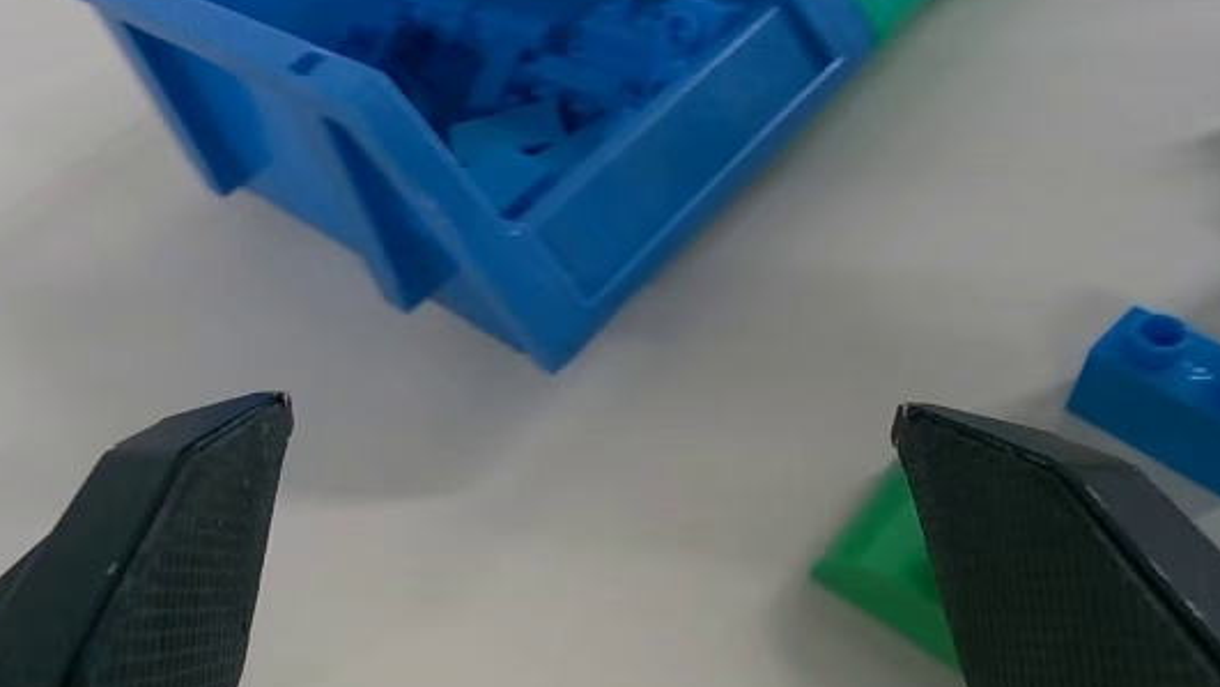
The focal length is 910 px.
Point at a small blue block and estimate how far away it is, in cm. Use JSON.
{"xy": [1161, 387], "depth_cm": 16.6}
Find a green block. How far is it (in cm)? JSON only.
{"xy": [876, 566], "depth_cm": 15.9}
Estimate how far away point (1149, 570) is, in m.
0.07
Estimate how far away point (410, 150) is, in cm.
17.9
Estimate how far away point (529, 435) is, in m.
0.21
